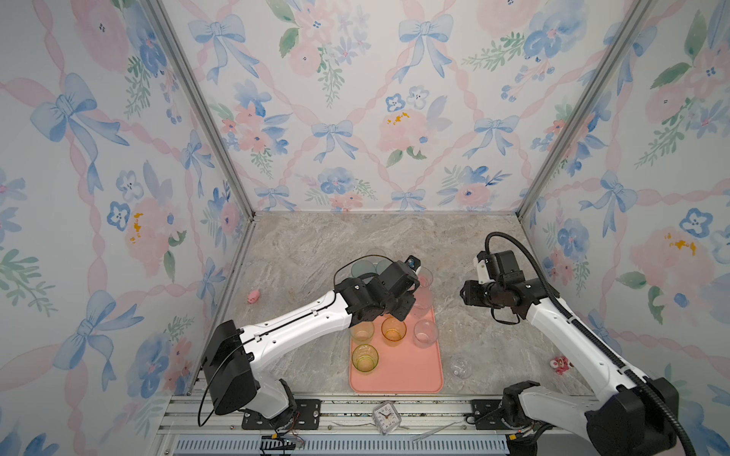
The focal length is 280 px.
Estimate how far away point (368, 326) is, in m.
0.85
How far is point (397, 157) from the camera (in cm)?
108.3
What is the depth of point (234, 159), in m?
1.07
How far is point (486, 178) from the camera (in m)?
1.16
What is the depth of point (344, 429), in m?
0.74
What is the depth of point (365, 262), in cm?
93.9
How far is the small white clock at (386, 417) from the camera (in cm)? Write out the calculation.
Actual size ≈ 7.2 cm
Edges: (373, 423), (399, 411)
Size in pixels = √((399 − 373)² + (423 − 411)²) = 29 px
Distance = focal length × actual size / size in pixels = 280 × 7.2 / 29 = 69.5 cm
